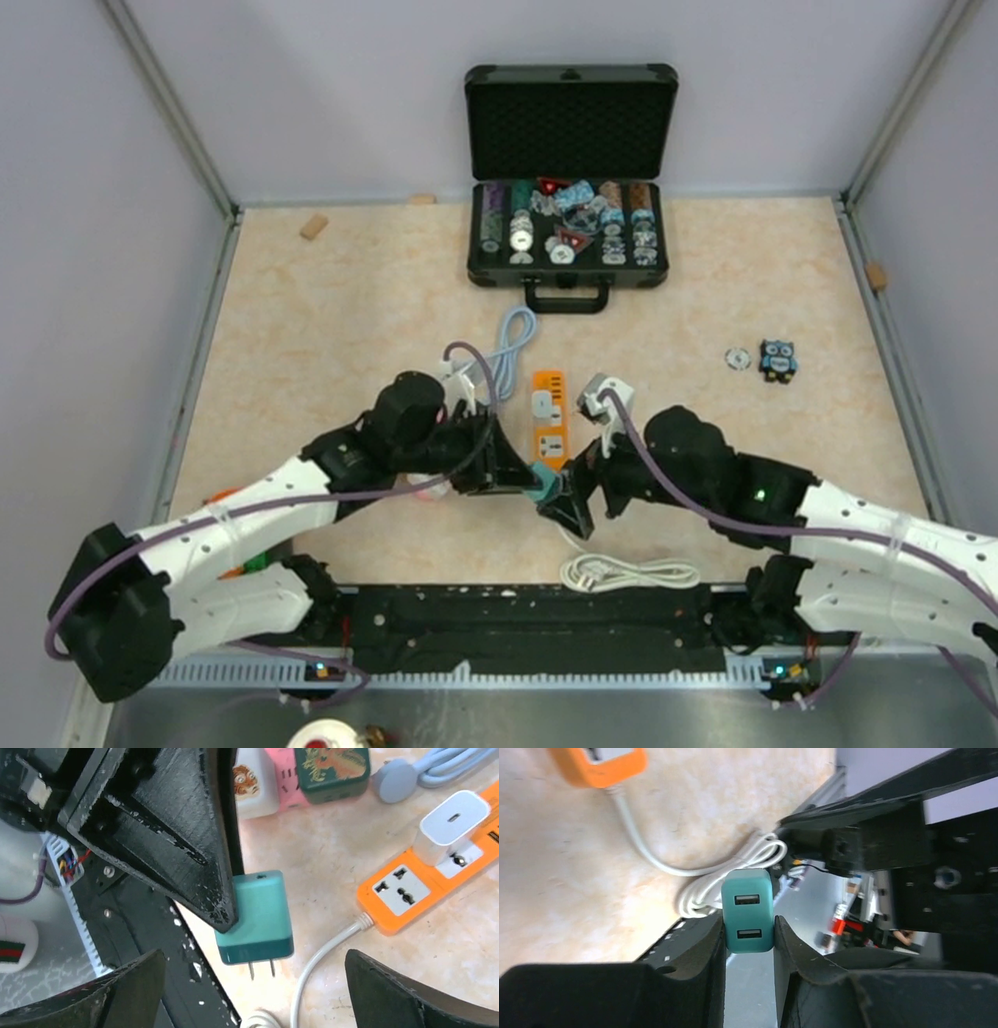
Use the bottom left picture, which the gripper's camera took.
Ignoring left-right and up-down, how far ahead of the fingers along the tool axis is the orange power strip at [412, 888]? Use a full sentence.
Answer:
Moving straight along its axis, the tool tip reaches the level of the orange power strip at [412, 888] after 3.7 inches.
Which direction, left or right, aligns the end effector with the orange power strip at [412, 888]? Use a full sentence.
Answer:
The orange power strip at [412, 888] is positioned to the gripper's right.
